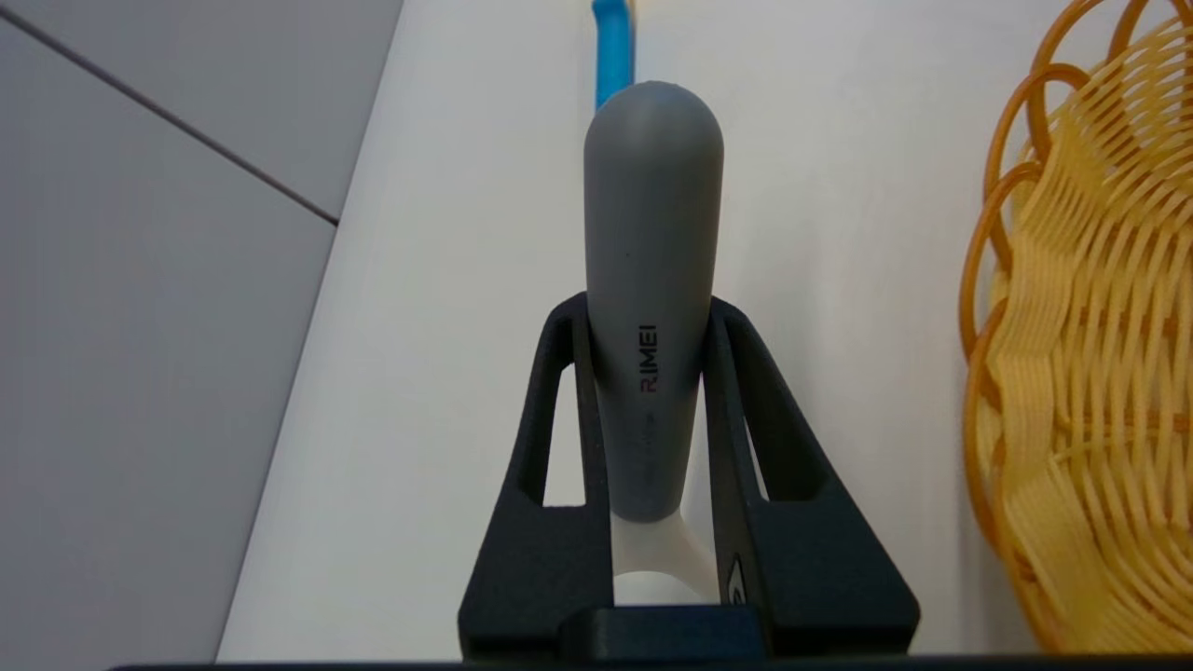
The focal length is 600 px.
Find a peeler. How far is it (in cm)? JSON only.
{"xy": [651, 261], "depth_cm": 10.3}
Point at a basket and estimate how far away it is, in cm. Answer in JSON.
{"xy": [1090, 373], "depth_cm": 14.8}
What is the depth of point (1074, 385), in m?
0.147
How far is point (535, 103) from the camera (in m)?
0.277
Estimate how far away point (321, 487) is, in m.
0.255
